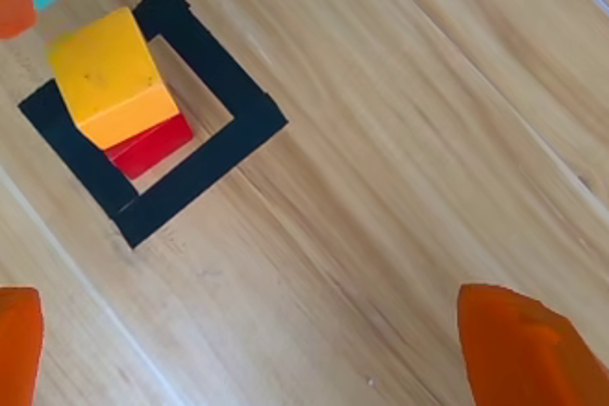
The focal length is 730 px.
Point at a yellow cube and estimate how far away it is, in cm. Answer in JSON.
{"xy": [117, 97], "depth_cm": 29.7}
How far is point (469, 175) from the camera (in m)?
0.35
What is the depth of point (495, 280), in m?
0.35
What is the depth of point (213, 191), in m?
0.37
